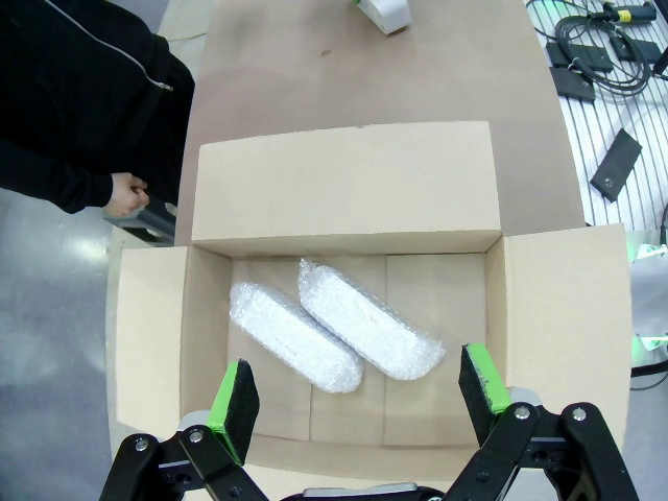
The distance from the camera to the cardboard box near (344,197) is 39.0 cm.
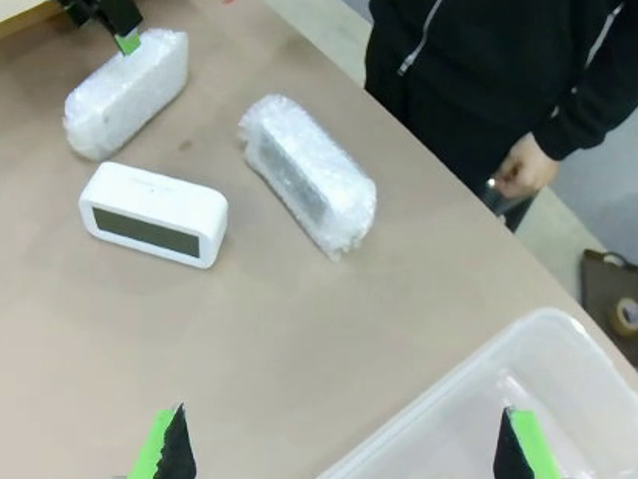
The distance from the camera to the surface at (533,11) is 60.8 cm.
